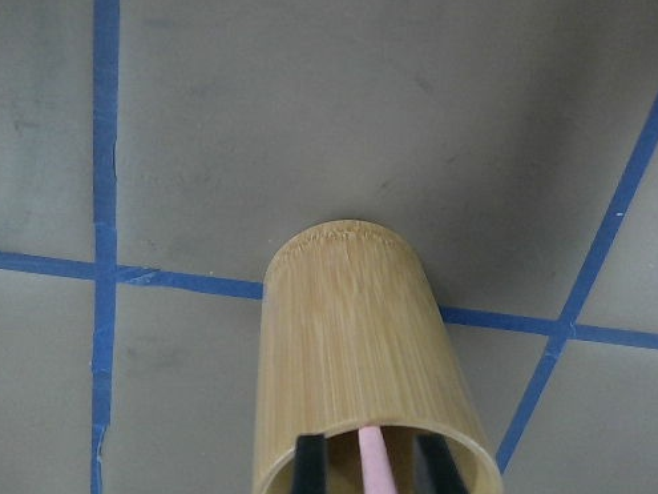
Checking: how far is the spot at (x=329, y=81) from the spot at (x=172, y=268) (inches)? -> 4.6 inches
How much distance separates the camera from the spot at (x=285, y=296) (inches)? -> 10.0 inches
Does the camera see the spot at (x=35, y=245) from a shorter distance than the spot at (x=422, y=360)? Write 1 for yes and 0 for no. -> 0
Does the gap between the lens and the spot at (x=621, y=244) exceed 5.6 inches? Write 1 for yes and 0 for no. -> 1
